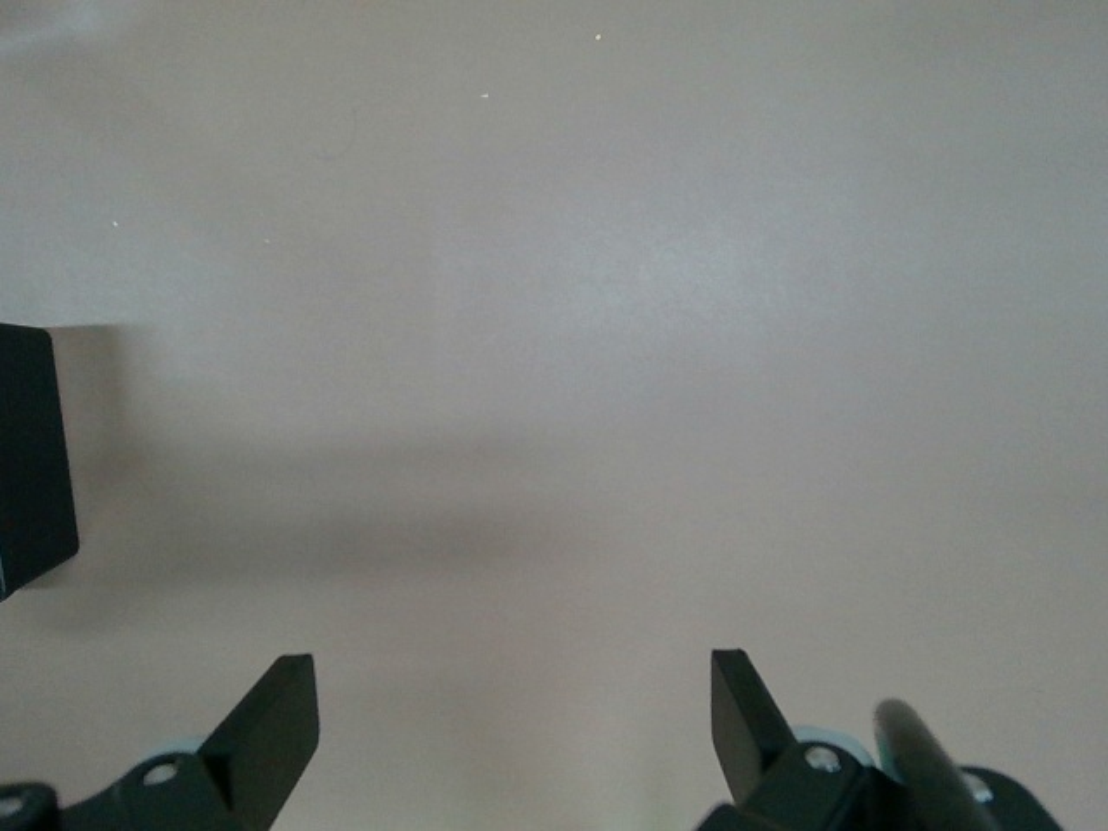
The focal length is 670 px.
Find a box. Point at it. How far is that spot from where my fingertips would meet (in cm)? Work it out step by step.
Where the fingertips would meet: pixel (514, 662), depth ~ 16.4 cm
Box: pixel (26, 450), depth ~ 57.6 cm
Forward = object depth - fingertip depth = 57.6 - 16.4 = 41.2 cm
Right of the fingertips ~ -45.1 cm
Down from the fingertips ~ -3.1 cm
Straight-line distance = sqrt(forward**2 + right**2 + down**2) = sqrt(41.2**2 + (-45.1)**2 + (-3.1)**2) = 61.2 cm
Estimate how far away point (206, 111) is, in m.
0.61
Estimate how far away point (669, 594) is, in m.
0.65
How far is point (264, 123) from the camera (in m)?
0.61
